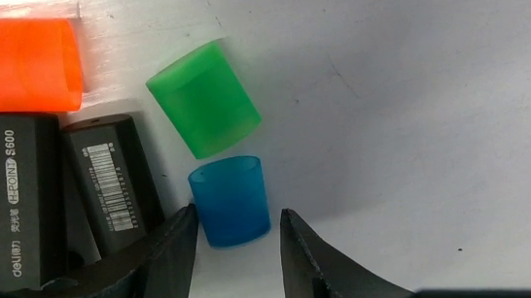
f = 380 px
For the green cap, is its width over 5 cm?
no

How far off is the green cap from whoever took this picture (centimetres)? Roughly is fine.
12

